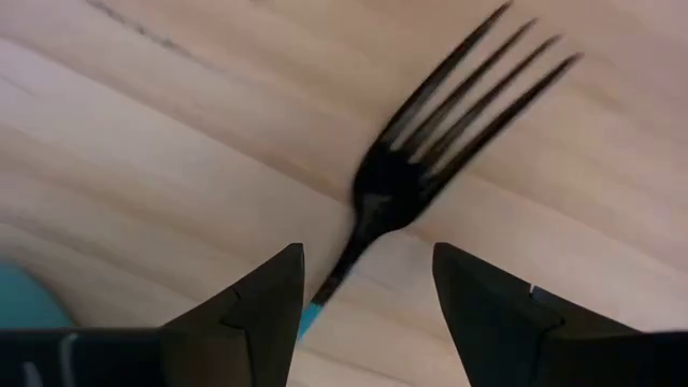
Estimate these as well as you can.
1. Guess how far the spot at pixel column 389, row 252 is from the lens. No need to be exact. Don't use digits.
twelve centimetres
2. Please compute the straight-line distance between the spot at pixel column 427, row 54 and the spot at pixel column 102, row 143. No need to be exact. Don't use digits.
ten centimetres
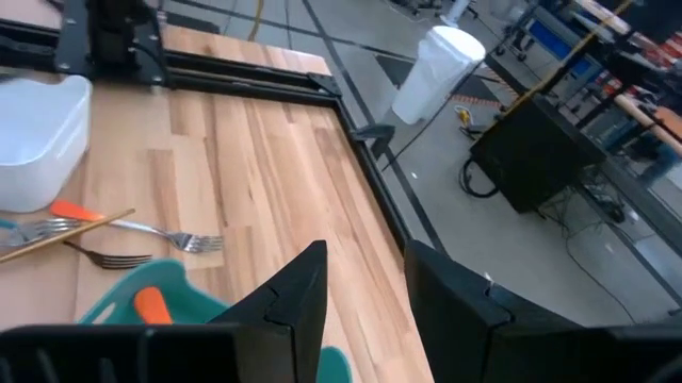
3. Guess how far the spot at pixel column 214, row 278 is from the lens. No need to be exact. Don't use digits.
thirty-seven centimetres
4. Please compute the straight-line distance between the spot at pixel column 317, row 355 and the spot at pixel column 660, row 306. No need to be exact. Don't use digits.
three hundred twenty-three centimetres
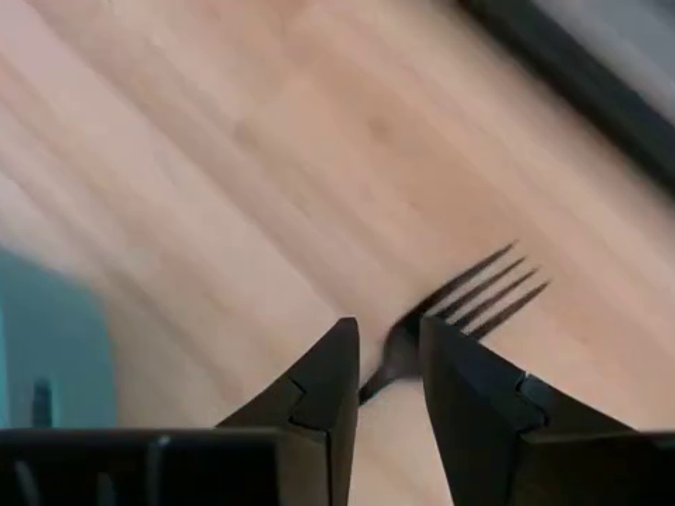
5. Guess how far the spot at pixel column 348, row 62 is from the lens. No need to be exact. Don't use digits.
twenty-one centimetres
6. Please compute the straight-line distance between the spot at pixel column 2, row 215 and the spot at pixel column 360, row 214. No need to be exact. Don't use digits.
fifteen centimetres
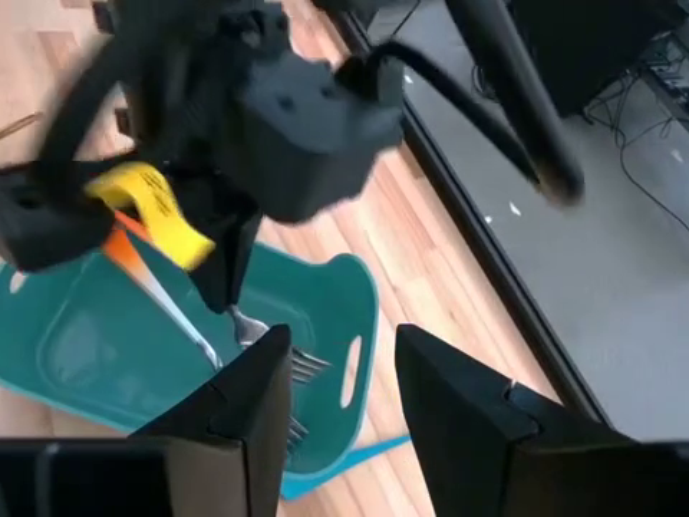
7. Guess how far the spot at pixel column 210, row 121 is from the lens. No need to be exact. Don't use digits.
sixteen centimetres
8. Please compute the straight-line distance between the spot at pixel column 362, row 348 and the spot at pixel column 210, row 121. No need to be exact. Don't use digits.
eighteen centimetres
